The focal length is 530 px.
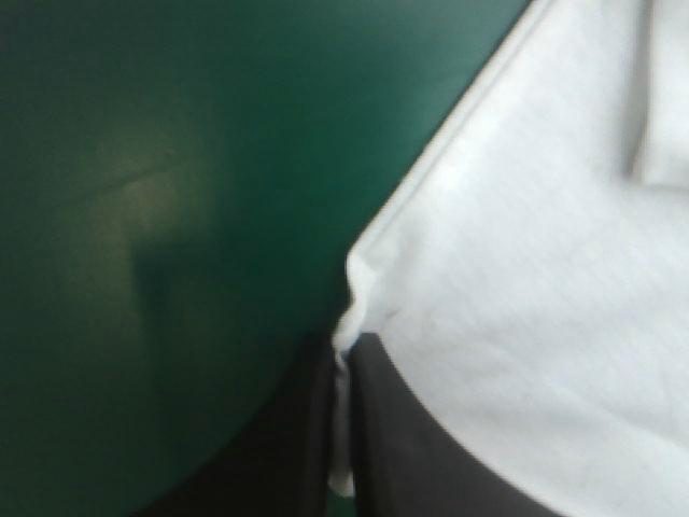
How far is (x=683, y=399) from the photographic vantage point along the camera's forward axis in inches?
4.86

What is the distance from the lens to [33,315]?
12.5 cm

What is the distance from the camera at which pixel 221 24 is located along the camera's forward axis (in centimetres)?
10.2

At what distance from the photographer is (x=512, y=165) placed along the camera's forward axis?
0.11 metres

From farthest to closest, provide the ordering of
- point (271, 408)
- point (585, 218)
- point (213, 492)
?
point (585, 218) → point (271, 408) → point (213, 492)

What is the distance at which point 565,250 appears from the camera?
117 millimetres

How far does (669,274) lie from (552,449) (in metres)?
0.05

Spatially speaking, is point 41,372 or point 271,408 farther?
point 41,372

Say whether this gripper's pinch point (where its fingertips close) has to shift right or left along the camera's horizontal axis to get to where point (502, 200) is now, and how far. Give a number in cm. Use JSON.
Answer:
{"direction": "right", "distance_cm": 3.3}

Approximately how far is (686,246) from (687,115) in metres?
0.03

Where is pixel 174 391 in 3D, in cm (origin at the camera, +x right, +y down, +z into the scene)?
(-4.0, 3.9, 13.0)

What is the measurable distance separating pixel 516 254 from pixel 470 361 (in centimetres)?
2.7

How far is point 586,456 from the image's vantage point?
12.9 cm

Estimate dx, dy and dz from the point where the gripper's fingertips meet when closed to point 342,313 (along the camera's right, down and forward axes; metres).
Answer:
(-0.001, -0.013, 0.000)

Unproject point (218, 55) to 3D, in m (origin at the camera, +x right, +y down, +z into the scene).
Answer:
(-0.024, -0.034, 0.104)

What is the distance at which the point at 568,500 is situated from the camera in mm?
133

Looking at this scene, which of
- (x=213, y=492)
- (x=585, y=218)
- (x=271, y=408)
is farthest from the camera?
(x=585, y=218)

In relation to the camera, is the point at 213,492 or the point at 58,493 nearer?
the point at 213,492

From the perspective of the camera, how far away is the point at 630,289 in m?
0.12

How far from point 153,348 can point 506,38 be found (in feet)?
0.34

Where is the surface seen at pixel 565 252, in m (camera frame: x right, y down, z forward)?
(0.049, 0.005, 0.117)

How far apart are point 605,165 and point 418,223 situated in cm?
4.2

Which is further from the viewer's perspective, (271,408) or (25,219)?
(25,219)

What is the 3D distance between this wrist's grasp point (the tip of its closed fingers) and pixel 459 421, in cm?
3.0

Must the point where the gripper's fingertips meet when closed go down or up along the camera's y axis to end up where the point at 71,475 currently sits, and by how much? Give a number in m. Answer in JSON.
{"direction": "down", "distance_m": 0.032}

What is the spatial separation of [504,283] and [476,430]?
3.7cm

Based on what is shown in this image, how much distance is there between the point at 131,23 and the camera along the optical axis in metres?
0.10
